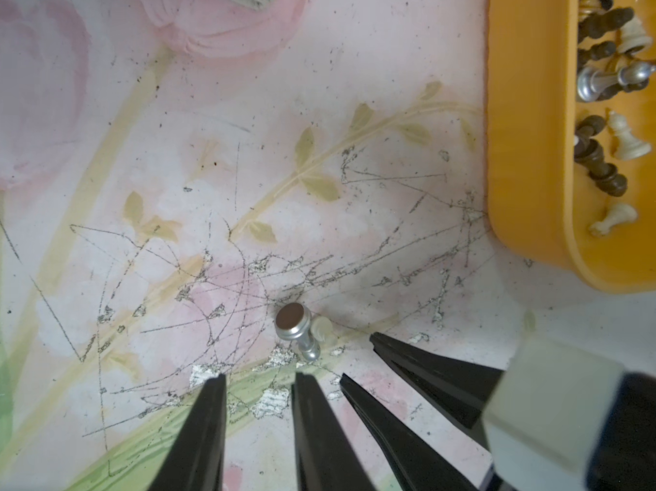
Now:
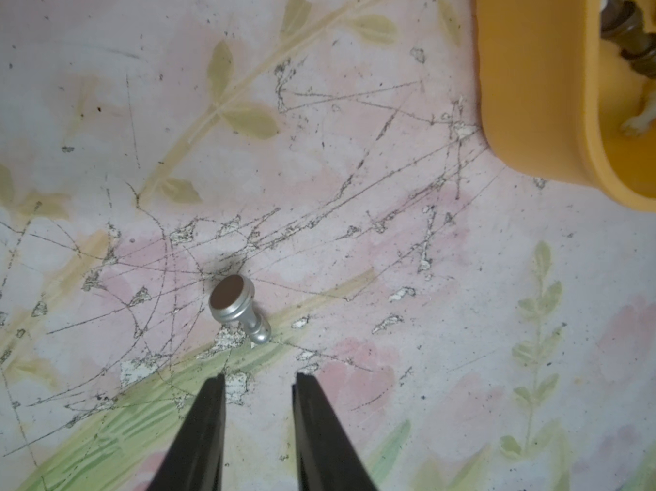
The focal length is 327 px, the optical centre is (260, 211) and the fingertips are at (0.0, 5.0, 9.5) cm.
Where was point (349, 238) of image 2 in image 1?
[382, 286]
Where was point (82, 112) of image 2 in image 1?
[202, 164]
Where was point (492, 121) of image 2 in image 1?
[494, 210]
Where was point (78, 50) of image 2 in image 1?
[209, 120]
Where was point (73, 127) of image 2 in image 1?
[194, 174]
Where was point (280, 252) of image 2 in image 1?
[329, 290]
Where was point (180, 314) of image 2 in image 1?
[245, 331]
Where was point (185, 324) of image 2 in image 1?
[248, 339]
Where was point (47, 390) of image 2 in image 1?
[130, 381]
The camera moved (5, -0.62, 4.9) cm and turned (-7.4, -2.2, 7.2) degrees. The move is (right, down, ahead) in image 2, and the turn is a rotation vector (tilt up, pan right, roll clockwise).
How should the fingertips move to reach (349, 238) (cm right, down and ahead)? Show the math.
Same point in image 1: (382, 286)
Lens distortion: small
With the camera's turn undone = (382, 286) rotated by (7.4, 2.2, -7.2) degrees = (400, 227)
Shift in x = 400 - 349 = 51 px
Pixels from centre = 400 - 260 = 140 px
Depth = (focal length * move right - pixels from centre * move ahead) / shift = (327 * 5 - 140 * 4.9) / 51 = (1635 - 686) / 51 = 949 / 51 = 18.6 cm
Right of the camera = (x - centre x) * depth / focal length = (349 - 260) * 18.6 / 327 = 5.1 cm
Down from the camera = (y - centre y) * depth / focal length = (238 - 211) * 18.6 / 327 = 1.5 cm
From the fingertips = (right, down, depth) - fingertips = (5.1, 1.5, 18.6) - (0.0, 5.0, 9.5) = (5.1, -3.5, 9.1) cm
Between the fingers? no
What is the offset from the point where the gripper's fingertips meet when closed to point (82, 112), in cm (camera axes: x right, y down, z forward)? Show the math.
Same point in image 1: (202, 164)
Lens distortion: small
With the camera's turn undone = (202, 164) rotated by (7.4, 2.2, -7.2) degrees = (205, 128)
Shift in x = 205 - 82 = 123 px
Pixels from centre = 205 - 260 = -55 px
Depth = (focal length * move right - pixels from centre * move ahead) / shift = (327 * 5 - (-55) * 4.9) / 123 = (1635 - (-269.5)) / 123 = 1904.5 / 123 = 15.5 cm
Right of the camera ~ -8.5 cm
Down from the camera ~ -4.4 cm
From the fingertips = (right, down, depth) - fingertips = (-8.5, -4.4, 15.5) - (0.0, 5.0, 9.5) = (-8.5, -9.4, 6.0) cm
Between the fingers? no
